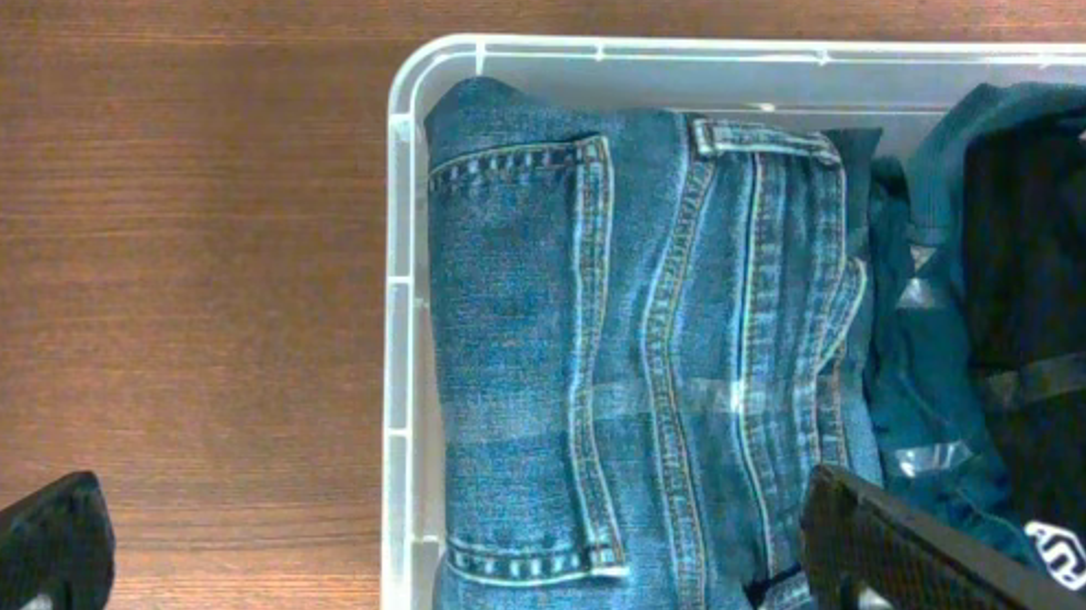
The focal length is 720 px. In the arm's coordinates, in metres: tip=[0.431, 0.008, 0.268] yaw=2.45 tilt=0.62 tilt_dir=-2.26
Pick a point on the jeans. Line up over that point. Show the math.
Jeans: at (637, 365)
Spot straight below the gripper: (461, 431)
Error right in the image ≈ 0.065 m
Error up in the image ≈ 0.022 m
Image right, in the arm's axes = (cos(yaw), sin(yaw)) = (cos(2.45), sin(2.45)) = (-0.770, 0.638)
Image up, in the arm's axes = (-sin(yaw), cos(yaw)) = (-0.638, -0.770)
Move = error right * image right + error up * image up = 0.065 * (-0.770, 0.638) + 0.022 * (-0.638, -0.770) = (-0.064, 0.025) m
New position = tip + move = (0.431, 0.008) + (-0.064, 0.025) = (0.367, 0.033) m
Length of the move = sqrt((-0.064)^2 + 0.025^2) = 0.069 m
Lined up already (within 0.02 m)? 0.069 >= 0.02, so no
